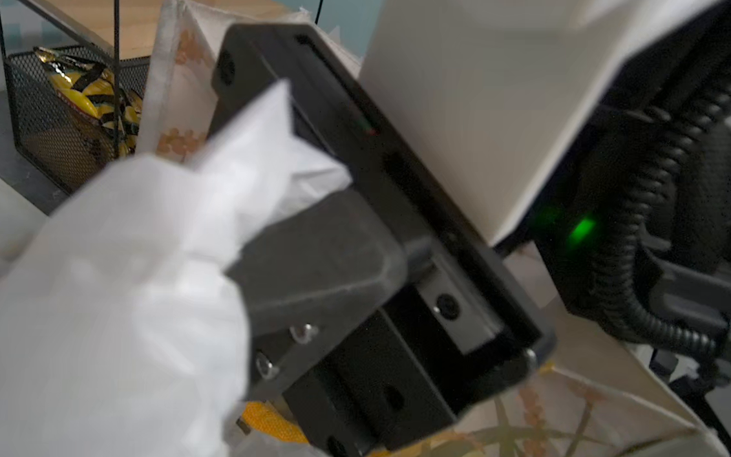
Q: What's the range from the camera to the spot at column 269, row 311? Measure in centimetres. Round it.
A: 7 centimetres
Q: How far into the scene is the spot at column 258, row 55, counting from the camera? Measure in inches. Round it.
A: 4 inches
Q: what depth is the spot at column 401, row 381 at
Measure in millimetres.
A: 106 millimetres
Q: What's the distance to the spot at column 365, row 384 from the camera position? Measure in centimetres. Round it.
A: 11 centimetres
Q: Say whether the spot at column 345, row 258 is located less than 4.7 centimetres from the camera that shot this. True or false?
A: false
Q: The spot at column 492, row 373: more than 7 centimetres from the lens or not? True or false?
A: true
